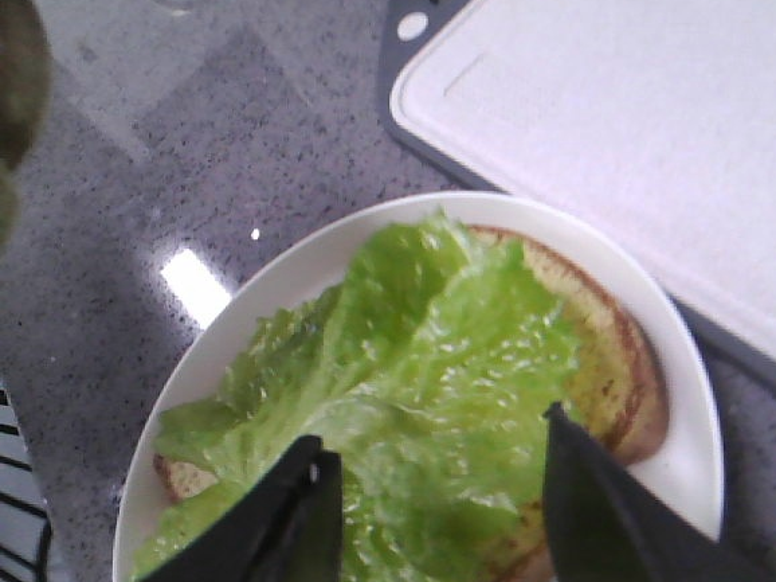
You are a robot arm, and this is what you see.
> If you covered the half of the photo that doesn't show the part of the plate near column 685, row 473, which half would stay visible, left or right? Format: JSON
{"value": "right"}
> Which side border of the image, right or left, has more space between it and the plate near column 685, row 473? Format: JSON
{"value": "left"}
